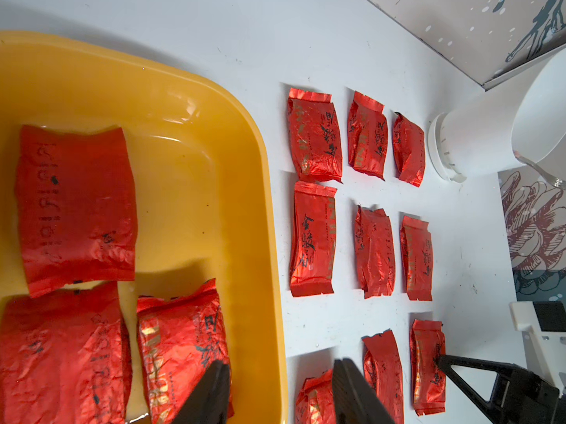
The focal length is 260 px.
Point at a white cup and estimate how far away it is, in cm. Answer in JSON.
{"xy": [472, 142], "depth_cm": 39.2}
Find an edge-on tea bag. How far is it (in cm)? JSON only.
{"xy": [427, 336], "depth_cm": 35.5}
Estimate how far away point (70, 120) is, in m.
0.174
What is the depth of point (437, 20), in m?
0.511
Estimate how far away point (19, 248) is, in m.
0.157
